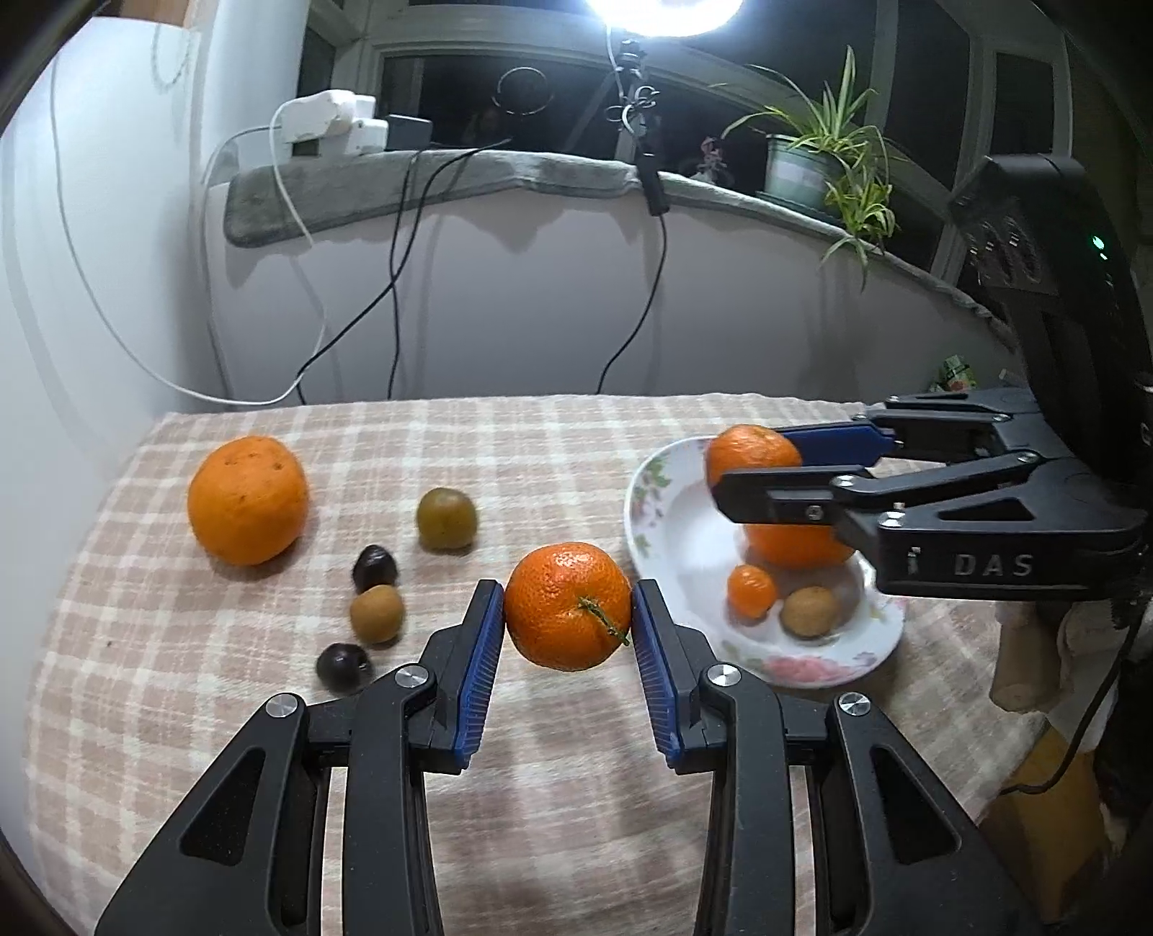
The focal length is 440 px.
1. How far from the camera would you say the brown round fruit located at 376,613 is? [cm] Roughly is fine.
17 cm
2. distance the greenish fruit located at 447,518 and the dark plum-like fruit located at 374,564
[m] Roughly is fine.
0.04 m
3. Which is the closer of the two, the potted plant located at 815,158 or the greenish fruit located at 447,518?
the greenish fruit
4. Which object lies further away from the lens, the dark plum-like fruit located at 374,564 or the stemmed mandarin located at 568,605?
the dark plum-like fruit
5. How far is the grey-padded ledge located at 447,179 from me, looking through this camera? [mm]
344 mm
